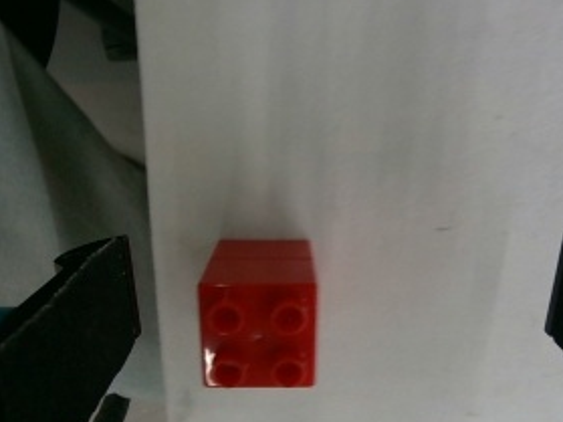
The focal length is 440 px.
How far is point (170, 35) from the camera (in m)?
0.129
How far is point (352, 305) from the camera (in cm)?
15.7
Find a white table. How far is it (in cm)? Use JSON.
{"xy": [473, 144], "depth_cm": 14.3}
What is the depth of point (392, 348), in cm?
16.3
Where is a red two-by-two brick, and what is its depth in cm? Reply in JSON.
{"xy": [259, 313], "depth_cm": 11.4}
